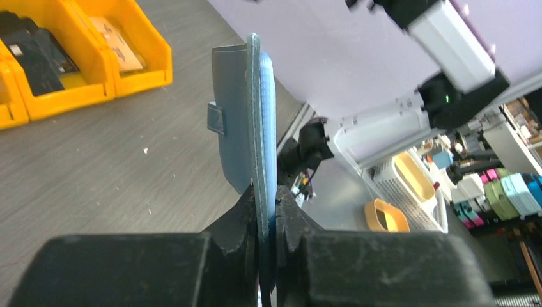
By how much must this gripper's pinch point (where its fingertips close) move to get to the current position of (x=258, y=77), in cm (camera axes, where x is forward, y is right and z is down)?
(-5.7, -0.2, -4.4)

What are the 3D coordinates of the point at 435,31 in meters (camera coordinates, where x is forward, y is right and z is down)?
(0.367, 0.221, -0.167)

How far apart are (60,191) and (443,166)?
4.914 ft

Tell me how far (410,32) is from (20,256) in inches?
21.75

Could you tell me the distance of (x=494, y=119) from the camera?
37.15 inches

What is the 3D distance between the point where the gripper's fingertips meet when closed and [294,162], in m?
0.51

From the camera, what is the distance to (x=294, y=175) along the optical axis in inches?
26.75

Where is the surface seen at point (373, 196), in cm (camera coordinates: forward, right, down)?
(95.3, 35.6, 14.1)

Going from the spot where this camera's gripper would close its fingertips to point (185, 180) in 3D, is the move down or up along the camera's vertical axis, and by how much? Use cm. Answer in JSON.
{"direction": "down", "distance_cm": 2.6}

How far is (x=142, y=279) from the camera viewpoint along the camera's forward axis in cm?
3.1

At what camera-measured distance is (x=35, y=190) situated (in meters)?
0.34

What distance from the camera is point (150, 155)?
0.47 meters

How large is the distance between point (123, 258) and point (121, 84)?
48.0 centimetres

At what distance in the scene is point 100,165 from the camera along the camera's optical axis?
40.8 centimetres

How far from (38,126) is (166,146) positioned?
0.18m

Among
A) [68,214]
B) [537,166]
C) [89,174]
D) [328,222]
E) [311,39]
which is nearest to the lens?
[68,214]

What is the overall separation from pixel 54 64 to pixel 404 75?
0.78 metres

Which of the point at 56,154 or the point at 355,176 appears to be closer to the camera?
the point at 56,154

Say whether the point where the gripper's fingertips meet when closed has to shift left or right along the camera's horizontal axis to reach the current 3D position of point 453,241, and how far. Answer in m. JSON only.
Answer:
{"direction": "right", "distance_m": 0.026}

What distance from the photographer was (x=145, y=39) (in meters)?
0.51

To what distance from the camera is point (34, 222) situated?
0.33m

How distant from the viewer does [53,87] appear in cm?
38.9

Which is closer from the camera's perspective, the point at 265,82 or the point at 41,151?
the point at 265,82

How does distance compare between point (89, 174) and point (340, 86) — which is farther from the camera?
point (340, 86)

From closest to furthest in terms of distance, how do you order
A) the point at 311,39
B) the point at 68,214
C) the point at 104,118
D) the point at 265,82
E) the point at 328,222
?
the point at 265,82 → the point at 68,214 → the point at 104,118 → the point at 328,222 → the point at 311,39

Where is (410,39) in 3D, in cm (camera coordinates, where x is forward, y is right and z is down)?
(70.3, 35.7, -29.7)

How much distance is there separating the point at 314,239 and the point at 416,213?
1.10m
